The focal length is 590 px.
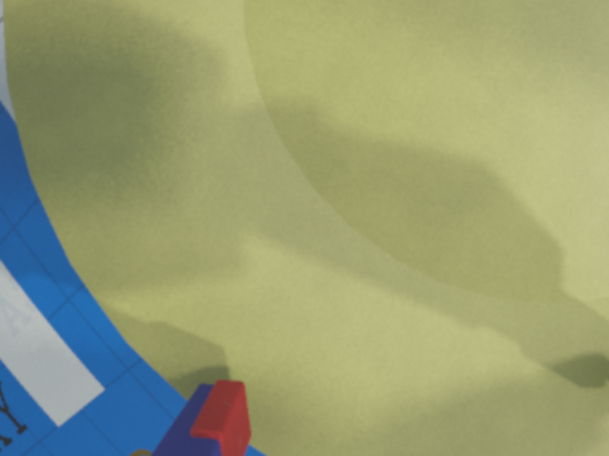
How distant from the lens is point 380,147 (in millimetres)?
120

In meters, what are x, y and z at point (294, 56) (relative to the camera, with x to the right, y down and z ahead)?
(-0.003, -0.035, 0.118)

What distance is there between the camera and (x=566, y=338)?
120 millimetres

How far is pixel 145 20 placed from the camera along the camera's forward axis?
0.376 ft

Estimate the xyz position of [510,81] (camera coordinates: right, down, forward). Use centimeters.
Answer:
(4.1, -3.0, 11.1)

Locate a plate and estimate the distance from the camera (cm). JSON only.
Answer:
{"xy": [496, 144], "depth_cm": 11.5}

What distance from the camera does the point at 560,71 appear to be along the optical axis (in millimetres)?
109

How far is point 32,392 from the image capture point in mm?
162

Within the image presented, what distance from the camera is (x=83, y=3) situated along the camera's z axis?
0.366 feet

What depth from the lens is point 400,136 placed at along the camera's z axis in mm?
118

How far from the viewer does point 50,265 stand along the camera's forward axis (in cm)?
14.9
